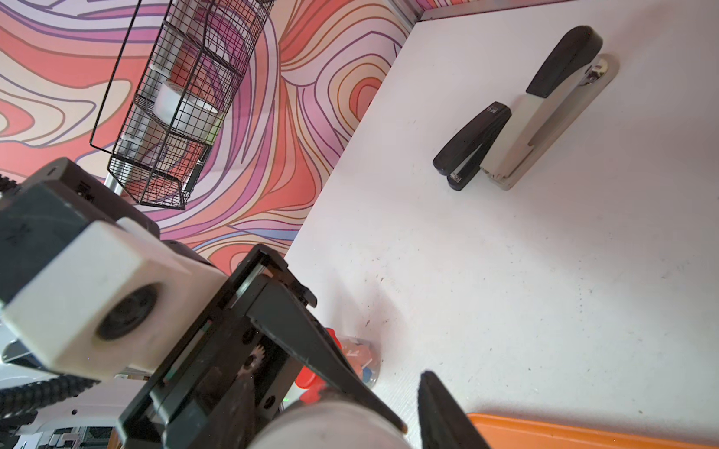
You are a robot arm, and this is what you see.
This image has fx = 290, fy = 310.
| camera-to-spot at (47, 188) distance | 7.8 centimetres |
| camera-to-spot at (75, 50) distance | 44.7 centimetres |
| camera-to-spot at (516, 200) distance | 34.0 centimetres |
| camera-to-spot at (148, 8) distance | 46.3 centimetres |
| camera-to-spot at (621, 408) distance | 23.0 centimetres |
